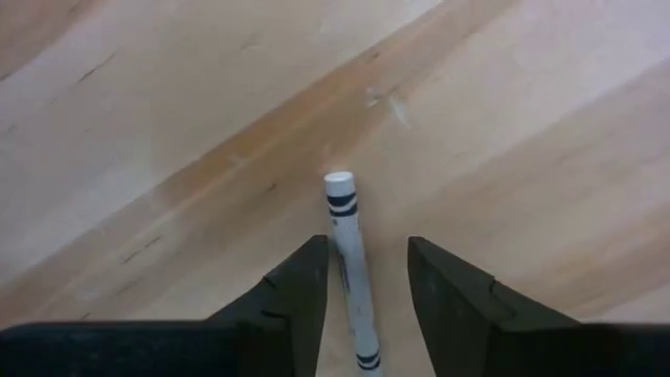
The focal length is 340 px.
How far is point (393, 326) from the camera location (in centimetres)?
12.3

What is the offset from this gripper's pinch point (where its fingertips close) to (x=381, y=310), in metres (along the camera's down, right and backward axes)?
(0.023, 0.005, -0.011)

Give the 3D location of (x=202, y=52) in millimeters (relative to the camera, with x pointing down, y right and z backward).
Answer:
(-36, -36, -88)

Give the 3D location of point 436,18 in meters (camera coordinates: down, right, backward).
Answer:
(-0.045, 0.025, -0.088)

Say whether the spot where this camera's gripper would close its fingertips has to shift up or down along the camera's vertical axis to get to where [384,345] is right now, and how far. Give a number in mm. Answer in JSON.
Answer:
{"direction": "down", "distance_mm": 38}

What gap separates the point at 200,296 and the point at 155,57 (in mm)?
76

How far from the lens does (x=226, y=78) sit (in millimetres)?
91

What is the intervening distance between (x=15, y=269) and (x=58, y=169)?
4.1 centimetres

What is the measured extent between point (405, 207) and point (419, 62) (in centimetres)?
4.3

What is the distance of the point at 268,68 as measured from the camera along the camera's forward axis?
0.297 feet

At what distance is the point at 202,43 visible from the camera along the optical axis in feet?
0.287

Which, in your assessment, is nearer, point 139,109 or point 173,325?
point 173,325

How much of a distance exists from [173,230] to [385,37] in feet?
0.279

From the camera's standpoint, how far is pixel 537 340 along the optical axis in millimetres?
48

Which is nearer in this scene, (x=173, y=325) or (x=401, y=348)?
(x=173, y=325)

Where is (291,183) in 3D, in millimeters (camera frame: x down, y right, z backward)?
(-2, -14, -102)

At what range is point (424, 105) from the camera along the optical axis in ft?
0.313

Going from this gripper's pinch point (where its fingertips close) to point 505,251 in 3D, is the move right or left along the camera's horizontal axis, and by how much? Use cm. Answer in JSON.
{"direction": "right", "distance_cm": 4.6}

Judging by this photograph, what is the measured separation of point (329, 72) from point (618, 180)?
0.097m

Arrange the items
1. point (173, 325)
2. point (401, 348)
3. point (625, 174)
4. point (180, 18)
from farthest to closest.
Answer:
point (401, 348), point (625, 174), point (180, 18), point (173, 325)

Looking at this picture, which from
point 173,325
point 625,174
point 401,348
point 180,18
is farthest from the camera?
point 401,348

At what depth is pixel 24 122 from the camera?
0.093 meters

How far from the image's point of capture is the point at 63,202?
101mm

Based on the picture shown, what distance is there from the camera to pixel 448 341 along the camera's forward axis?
76 mm

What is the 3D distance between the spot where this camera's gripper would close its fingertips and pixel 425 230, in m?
0.019

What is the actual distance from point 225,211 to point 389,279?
0.059 m

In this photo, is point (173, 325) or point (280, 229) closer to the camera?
point (173, 325)
